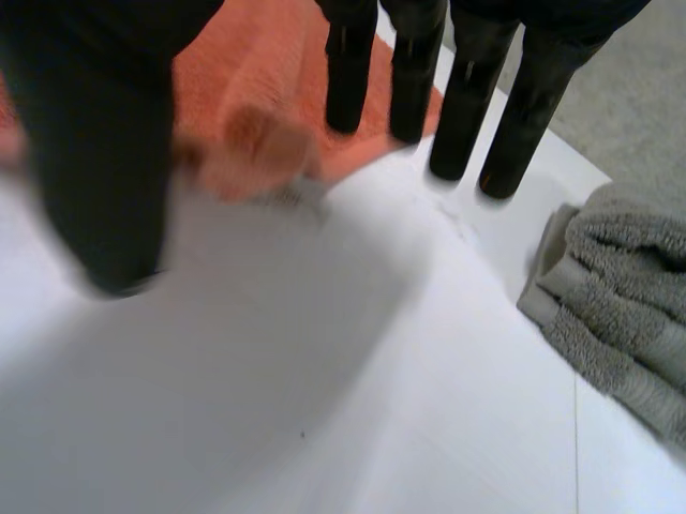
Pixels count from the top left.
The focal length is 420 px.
[request] In terms of distance from the camera, by what margin does the spot at pixel (539, 410) exceed the spot at pixel (398, 388)? Answer in meters.
[reply] 0.033 m
[request] Checking: how far is the spot at pixel (489, 297) from my camera right now? Answer in meters.
[reply] 0.248 m
[request] Give me the range from the camera to the spot at pixel (659, 398). Answer in meters.
[reply] 0.236 m
[request] So is the spot at pixel (511, 391) further from the camera than 0.096 m, would you say?
[reply] yes
[request] Please tell me the depth of the spot at pixel (631, 287) as seen from the camera. Answer in meters.
[reply] 0.230 m
[request] Can you tell how far the spot at pixel (474, 344) is from the camera? Answer in meters.
[reply] 0.217 m
[request] Tell me how far it is between the spot at pixel (539, 410) and the spot at pixel (511, 391). Answer in meters.
[reply] 0.018 m
